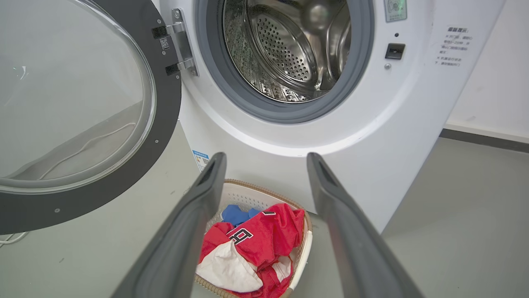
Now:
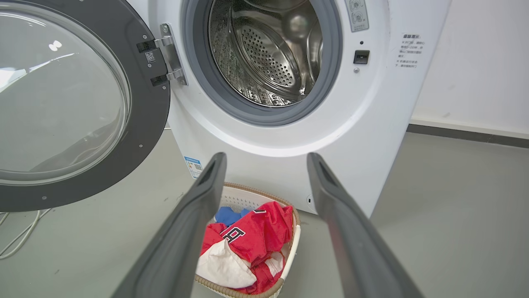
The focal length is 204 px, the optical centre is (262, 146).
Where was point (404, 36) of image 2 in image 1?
[449, 29]
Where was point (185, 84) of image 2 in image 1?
[196, 75]
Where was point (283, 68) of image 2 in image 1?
[299, 61]
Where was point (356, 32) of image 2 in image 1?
[391, 22]
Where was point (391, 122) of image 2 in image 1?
[423, 127]
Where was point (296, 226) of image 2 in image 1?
[308, 231]
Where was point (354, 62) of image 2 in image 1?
[386, 57]
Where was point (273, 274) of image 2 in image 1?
[280, 279]
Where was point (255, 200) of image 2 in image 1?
[265, 201]
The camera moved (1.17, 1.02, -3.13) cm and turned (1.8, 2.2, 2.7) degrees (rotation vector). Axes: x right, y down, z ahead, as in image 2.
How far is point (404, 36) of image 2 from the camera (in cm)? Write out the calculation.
In image 1: (449, 29)
Lens distortion: too large to triangulate
Depth by eye ~ 28.3 cm
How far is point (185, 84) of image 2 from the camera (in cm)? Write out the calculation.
In image 1: (196, 75)
Lens distortion: small
Corrected for the turn = (196, 75) rotated by (-1.8, -2.2, -2.7) degrees = (185, 85)
Parallax in y = 85 - 84 = 1 px, too small to triangulate
Depth by eye ~ 52.7 cm
